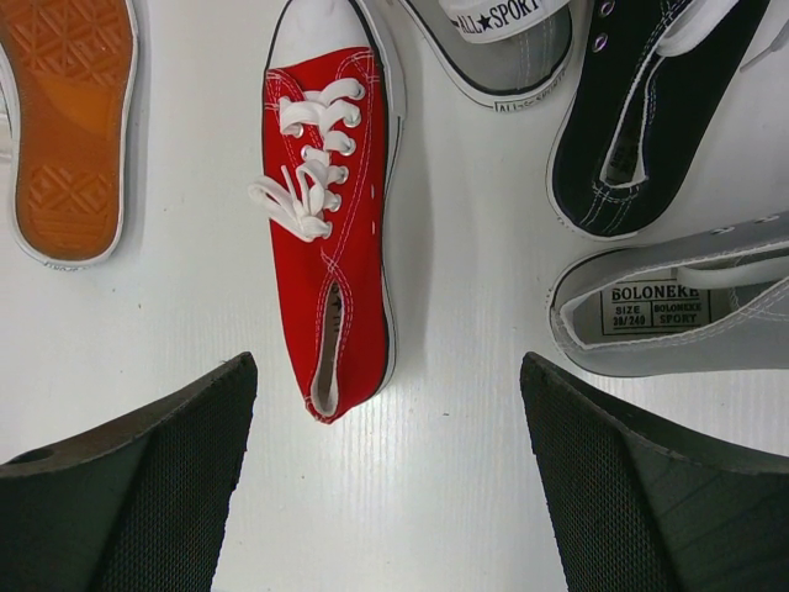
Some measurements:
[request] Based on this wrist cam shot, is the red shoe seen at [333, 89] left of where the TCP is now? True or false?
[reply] True
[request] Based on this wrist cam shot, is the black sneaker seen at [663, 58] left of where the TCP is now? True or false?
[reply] False
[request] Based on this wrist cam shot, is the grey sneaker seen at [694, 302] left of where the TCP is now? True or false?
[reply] False
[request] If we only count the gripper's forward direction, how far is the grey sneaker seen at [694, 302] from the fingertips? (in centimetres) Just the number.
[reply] 6.8
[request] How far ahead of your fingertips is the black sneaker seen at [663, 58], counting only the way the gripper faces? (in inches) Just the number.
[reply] 5.1
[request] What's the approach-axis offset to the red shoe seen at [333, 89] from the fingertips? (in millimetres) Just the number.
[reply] 174
